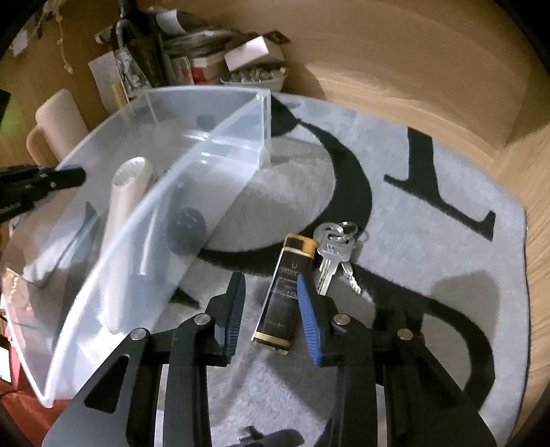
<question>Roughly how far is the surface at (x=305, y=241) from the surface at (x=243, y=332) in the actual scene, in m?</question>
<answer>0.074</answer>
<question>What is the distance between the camera and the surface at (x=153, y=392), in m?</question>
<answer>0.048</answer>
<question>the camera and the surface at (x=259, y=272) less than 0.2 metres apart?</question>
<answer>yes</answer>
<question>How far off is the surface at (x=101, y=204) from whoever took this picture, in m?</question>
<answer>0.188</answer>
<question>Is the surface at (x=166, y=71) farther from the camera than the surface at (x=305, y=241), or is it the other way around?</question>
<answer>surface at (x=166, y=71)</answer>
<question>which is deeper the surface at (x=243, y=332) or the surface at (x=303, y=144)</question>
<answer>surface at (x=303, y=144)</answer>
